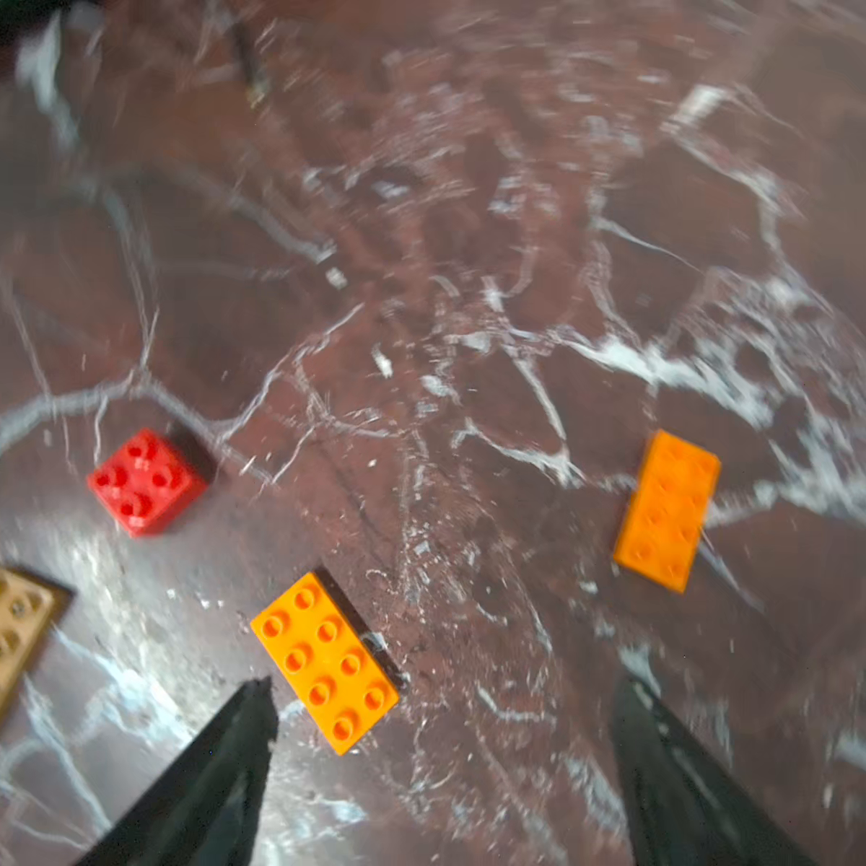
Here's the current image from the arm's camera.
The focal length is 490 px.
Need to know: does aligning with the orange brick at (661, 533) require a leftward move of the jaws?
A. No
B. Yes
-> A
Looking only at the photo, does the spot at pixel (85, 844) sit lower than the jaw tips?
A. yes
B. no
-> A
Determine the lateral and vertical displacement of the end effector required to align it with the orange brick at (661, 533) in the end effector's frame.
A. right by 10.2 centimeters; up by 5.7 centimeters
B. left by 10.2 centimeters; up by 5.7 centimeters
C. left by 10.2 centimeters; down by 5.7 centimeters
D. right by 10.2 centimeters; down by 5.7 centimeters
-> D
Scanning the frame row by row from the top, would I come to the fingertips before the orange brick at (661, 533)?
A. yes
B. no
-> B
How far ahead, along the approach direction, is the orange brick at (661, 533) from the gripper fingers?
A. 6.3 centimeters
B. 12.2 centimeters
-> B
